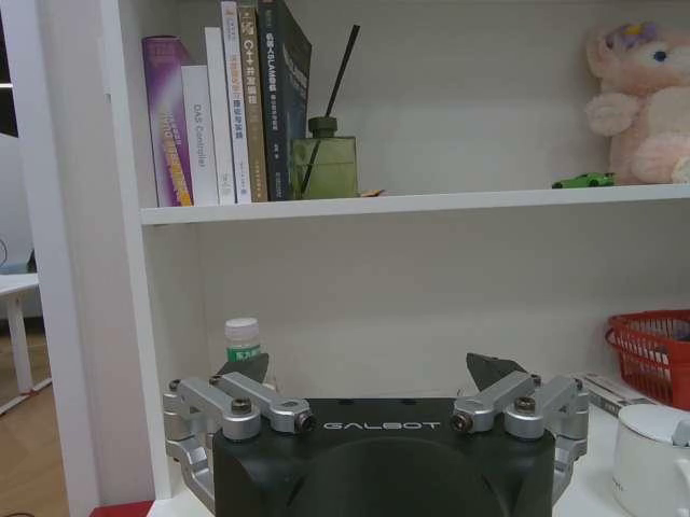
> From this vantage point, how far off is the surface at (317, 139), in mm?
Its depth is about 593 mm.
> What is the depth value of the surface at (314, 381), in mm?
About 761 mm.
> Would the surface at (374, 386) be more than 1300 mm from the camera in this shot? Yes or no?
No.
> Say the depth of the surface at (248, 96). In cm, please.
Depth: 51.3 cm.
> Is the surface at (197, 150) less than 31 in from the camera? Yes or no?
Yes.
